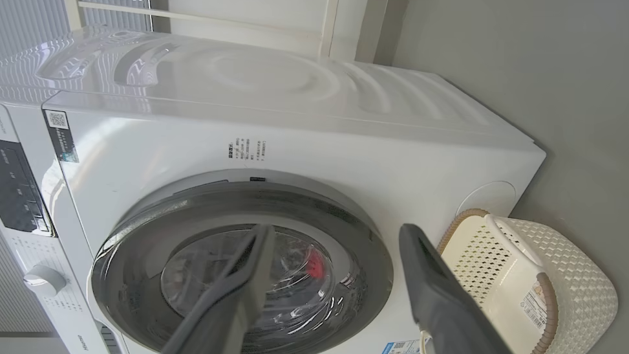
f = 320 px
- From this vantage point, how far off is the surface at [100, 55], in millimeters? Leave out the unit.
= 549
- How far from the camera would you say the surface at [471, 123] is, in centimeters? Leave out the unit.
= 54.4
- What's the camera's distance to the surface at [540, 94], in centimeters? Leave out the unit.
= 54.3
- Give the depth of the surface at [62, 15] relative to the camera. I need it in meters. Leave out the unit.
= 1.264
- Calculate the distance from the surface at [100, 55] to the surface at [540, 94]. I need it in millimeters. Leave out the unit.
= 750
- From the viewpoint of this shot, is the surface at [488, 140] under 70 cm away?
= Yes
